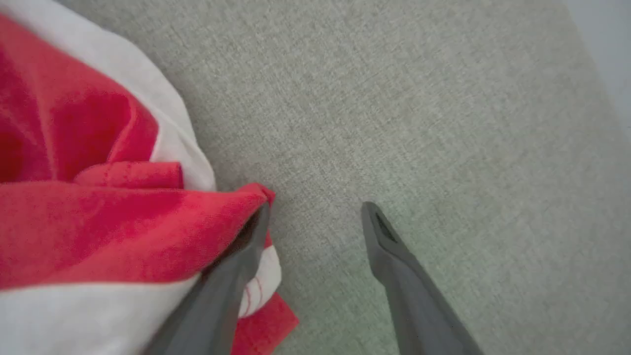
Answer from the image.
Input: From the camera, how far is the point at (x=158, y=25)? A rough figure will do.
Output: 0.11 m.
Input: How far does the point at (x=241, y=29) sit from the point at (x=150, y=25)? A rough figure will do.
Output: 0.04 m.
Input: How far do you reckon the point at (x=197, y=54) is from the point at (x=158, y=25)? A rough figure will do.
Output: 0.02 m.
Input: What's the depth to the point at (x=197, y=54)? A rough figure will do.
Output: 0.11 m.
